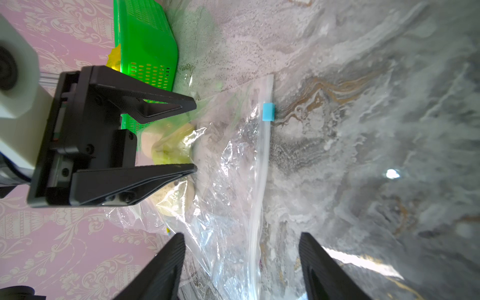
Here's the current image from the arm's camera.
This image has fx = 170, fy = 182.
**how much to nudge the hand left or right for the green basket located at column 149, row 50**
My estimate is 16.4cm to the left.

**Camera-to-green basket located at column 149, row 50 range?**
Estimated at 29.7cm.

**For the tool to point directly at the green basket located at column 149, row 50, does it move up or down in the camera picture?**
Direction: up.

